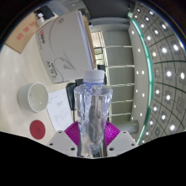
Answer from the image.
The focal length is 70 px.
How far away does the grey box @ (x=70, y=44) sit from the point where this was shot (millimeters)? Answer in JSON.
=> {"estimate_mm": 211}
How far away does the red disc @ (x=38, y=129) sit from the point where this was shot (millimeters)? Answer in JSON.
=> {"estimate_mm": 209}
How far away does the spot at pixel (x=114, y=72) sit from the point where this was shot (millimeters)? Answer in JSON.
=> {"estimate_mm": 4829}
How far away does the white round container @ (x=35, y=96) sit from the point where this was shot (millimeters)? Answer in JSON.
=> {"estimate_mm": 189}
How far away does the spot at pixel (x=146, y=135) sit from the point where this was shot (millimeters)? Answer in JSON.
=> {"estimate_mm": 2481}
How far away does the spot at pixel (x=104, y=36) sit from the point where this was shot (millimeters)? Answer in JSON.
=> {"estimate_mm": 3809}
